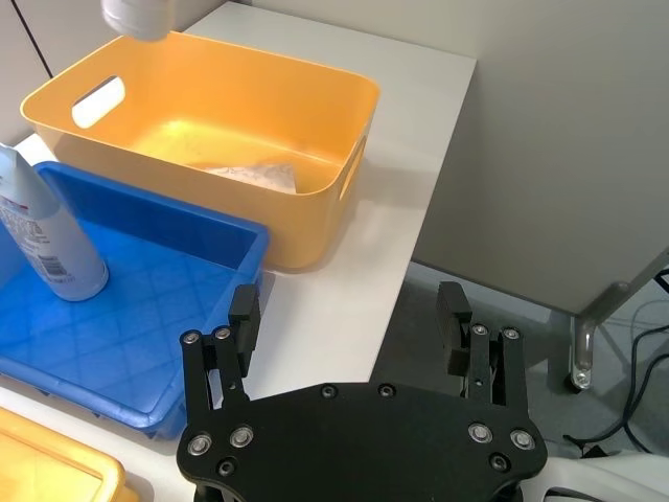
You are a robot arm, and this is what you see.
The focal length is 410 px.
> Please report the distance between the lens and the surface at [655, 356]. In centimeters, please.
125.4 centimeters
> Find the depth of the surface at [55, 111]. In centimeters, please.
39.4 centimeters
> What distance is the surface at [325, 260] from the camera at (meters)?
0.429 meters
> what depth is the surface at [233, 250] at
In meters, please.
0.381 meters
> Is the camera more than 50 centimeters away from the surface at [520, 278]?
Yes
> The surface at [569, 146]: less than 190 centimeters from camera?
Yes
